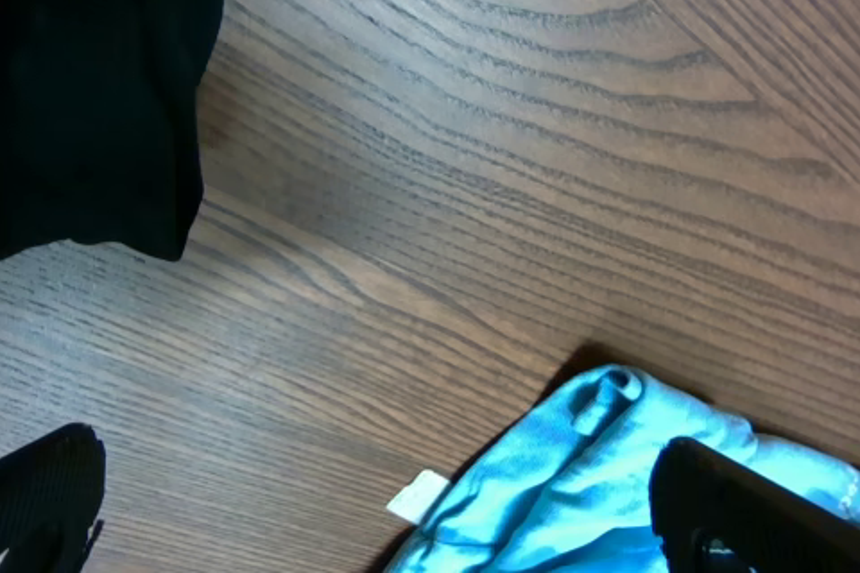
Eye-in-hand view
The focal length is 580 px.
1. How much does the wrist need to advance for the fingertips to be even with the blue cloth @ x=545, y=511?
10.6 centimetres
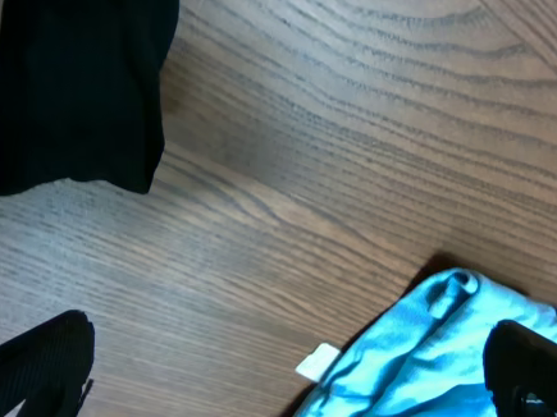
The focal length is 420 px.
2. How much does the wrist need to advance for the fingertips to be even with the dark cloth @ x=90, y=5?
4.0 centimetres
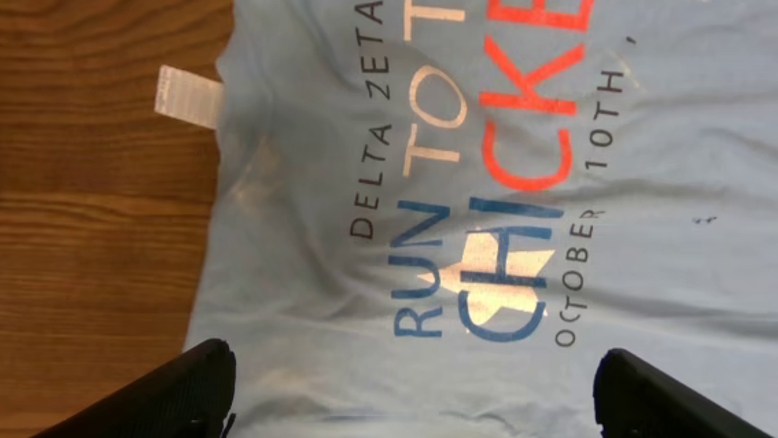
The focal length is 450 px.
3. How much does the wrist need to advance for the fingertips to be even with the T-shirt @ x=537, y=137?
18.2 centimetres
